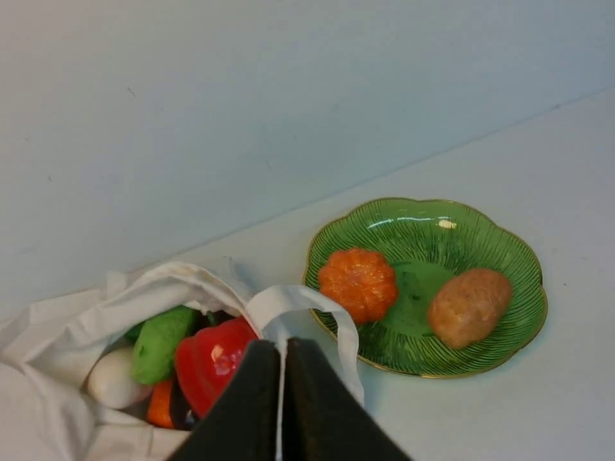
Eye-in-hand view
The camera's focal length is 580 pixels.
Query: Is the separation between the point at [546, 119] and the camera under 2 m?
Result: yes
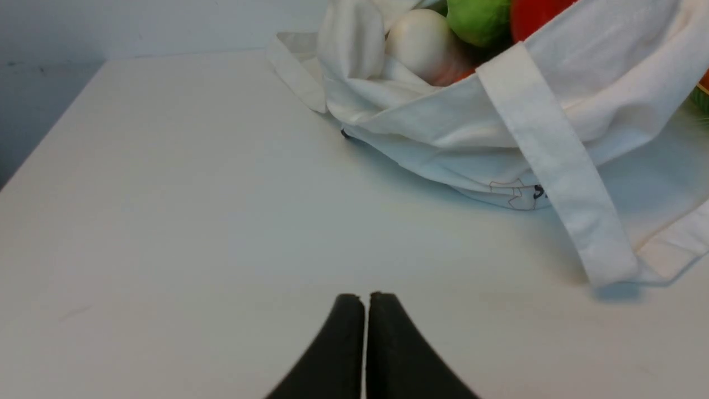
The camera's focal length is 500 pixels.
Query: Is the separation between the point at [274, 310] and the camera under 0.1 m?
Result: no
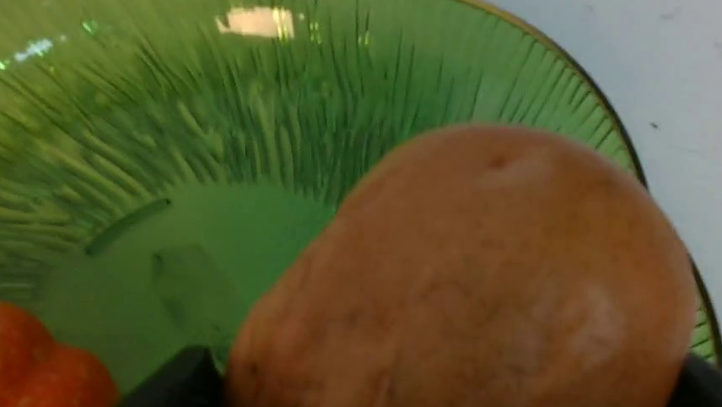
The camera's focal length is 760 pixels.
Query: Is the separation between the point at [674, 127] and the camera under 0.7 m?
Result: yes
